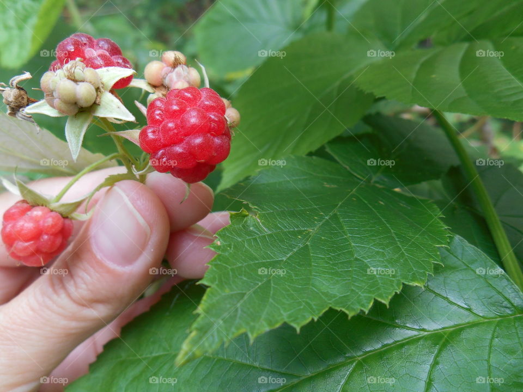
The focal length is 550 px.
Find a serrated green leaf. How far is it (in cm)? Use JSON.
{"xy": [311, 251], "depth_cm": 10.2}
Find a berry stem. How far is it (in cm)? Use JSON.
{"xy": [82, 173], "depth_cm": 10.7}
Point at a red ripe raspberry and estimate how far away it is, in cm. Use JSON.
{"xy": [186, 133], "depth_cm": 9.4}
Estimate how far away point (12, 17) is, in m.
0.14
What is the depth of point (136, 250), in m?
0.12
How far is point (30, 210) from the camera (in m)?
0.11
